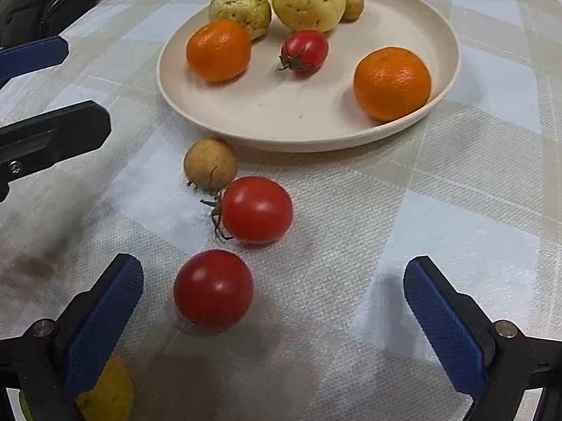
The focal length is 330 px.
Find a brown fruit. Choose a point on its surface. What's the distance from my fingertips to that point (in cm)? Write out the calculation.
Where the fingertips would meet: pixel (275, 261), depth ≈ 12.9 cm
Brown fruit: pixel (211, 163), depth ≈ 14.5 cm
Ahead = object depth - fingertip depth = 14.5 - 12.9 = 1.6 cm
Right of the fingertips ≈ -2.9 cm
Down from the fingertips ≈ -4.0 cm
Distance = √(ahead² + right² + down²) = √(1.6² + (-2.9)² + (-4.0)²) = 5.2 cm
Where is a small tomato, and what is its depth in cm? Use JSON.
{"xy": [304, 51], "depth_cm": 18.2}
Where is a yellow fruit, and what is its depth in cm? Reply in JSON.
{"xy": [109, 404], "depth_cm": 8.3}
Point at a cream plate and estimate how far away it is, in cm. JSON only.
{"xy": [311, 144], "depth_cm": 14.2}
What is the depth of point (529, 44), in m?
0.205
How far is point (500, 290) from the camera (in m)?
0.109
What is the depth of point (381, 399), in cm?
9.6
